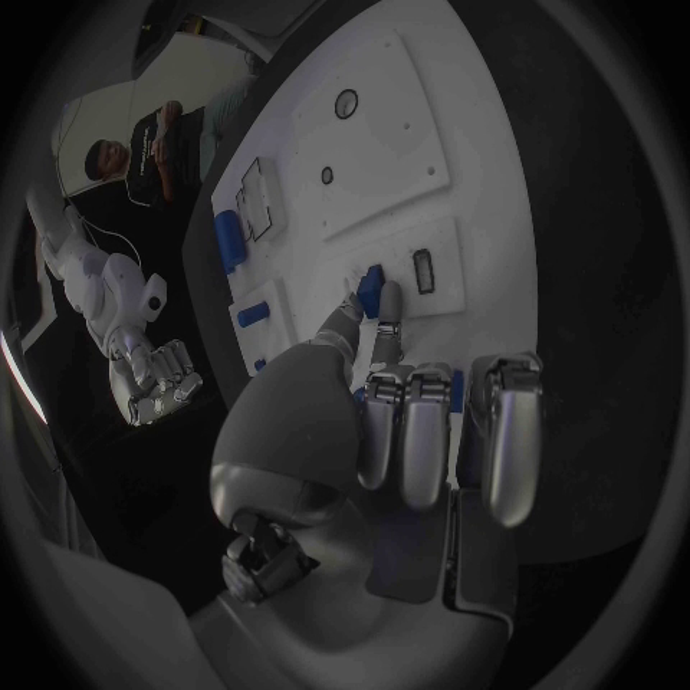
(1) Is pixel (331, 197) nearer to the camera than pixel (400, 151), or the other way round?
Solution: Of pixel (400, 151) and pixel (331, 197), the camera is closer to pixel (400, 151).
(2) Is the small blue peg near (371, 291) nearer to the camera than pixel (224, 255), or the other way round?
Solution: Of pixel (224, 255) and the small blue peg near (371, 291), the camera is closer to the small blue peg near (371, 291).
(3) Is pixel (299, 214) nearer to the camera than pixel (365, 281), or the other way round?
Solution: Of pixel (365, 281) and pixel (299, 214), the camera is closer to pixel (365, 281).
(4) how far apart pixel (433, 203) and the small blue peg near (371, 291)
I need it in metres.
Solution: The real-world distance between pixel (433, 203) and the small blue peg near (371, 291) is approximately 0.064 meters.
